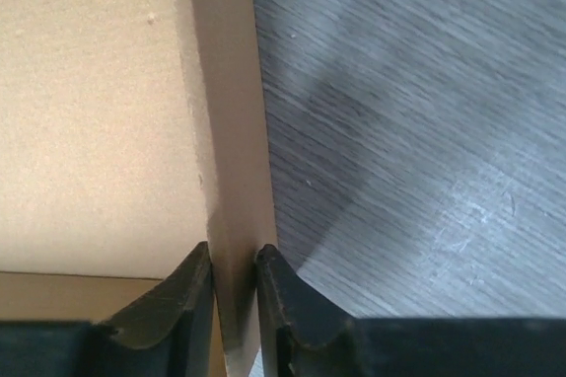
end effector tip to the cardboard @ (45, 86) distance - 11 cm
